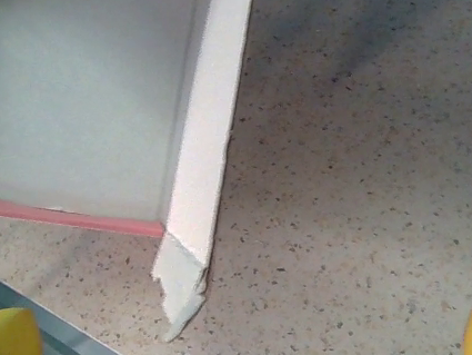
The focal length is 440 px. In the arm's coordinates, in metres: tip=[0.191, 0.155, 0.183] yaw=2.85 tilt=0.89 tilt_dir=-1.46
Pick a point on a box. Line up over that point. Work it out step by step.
Box: at (90, 105)
Where the gripper would land: (385, 322)
Gap right in the picture: about -0.157 m
Gap up in the picture: about 0.133 m
Picture right, in the arm's axes = (cos(yaw), sin(yaw)) = (cos(2.85), sin(2.85)) = (-0.958, 0.287)
Picture up, in the arm's axes = (-sin(yaw), cos(yaw)) = (-0.287, -0.958)
Move = gap right * picture right + gap up * picture up = -0.157 * (-0.958, 0.287) + 0.133 * (-0.287, -0.958) = (0.112, -0.172) m
Goal = tip + move = (0.191, 0.155) + (0.112, -0.172) = (0.303, -0.017) m
Length of the move = sqrt(0.112^2 + (-0.172)^2) = 0.205 m
Lined up already (within 0.02 m)? 0.205 >= 0.02, so no
